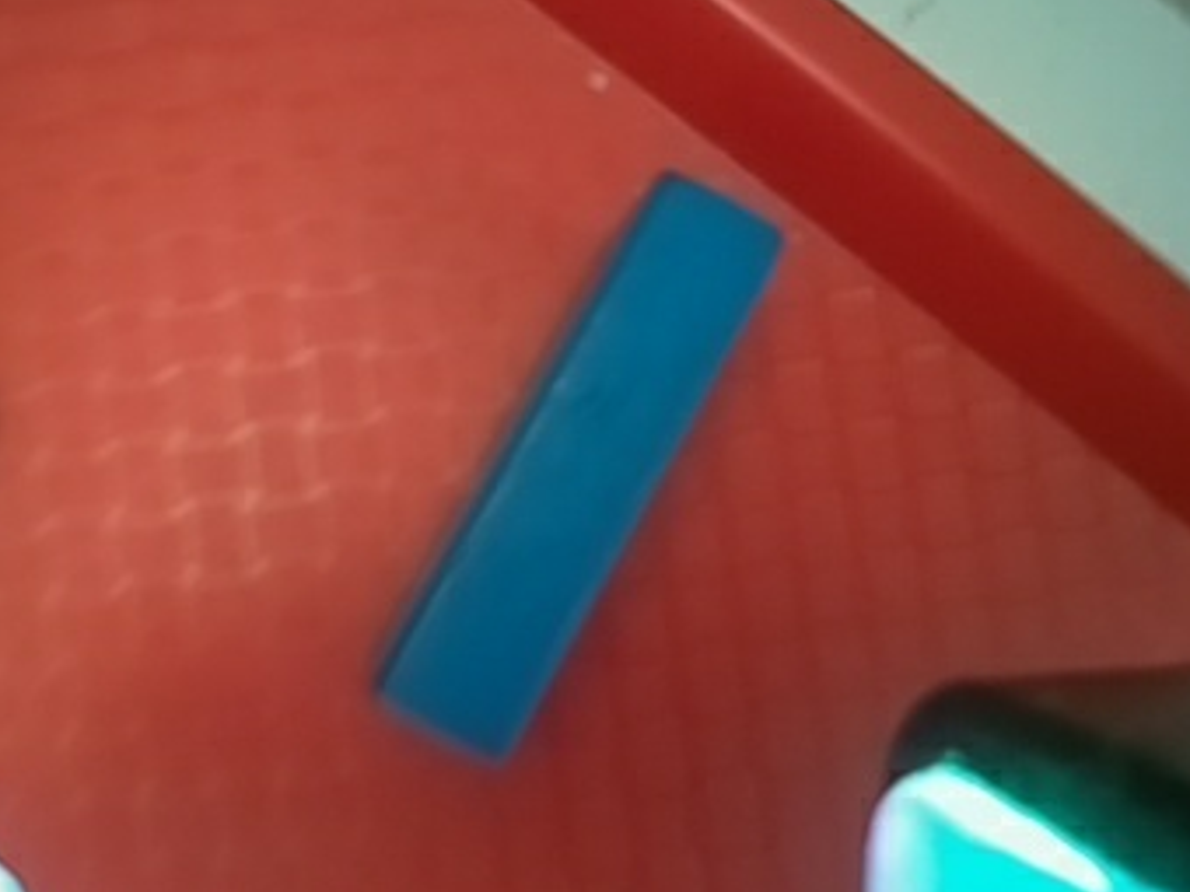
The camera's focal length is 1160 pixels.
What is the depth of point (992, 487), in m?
0.150
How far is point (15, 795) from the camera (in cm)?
13.7
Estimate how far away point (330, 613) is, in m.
0.142
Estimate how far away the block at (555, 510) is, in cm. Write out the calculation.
Actual size ≈ 7.4 cm
Endpoints: (434, 732), (727, 198)
Size in the image = √((727 − 434)² + (732 − 198)²) = 609 px
Distance from the camera = focal length × actual size ÷ size in the image = 1160 × 7.4 ÷ 609 = 14.1 cm
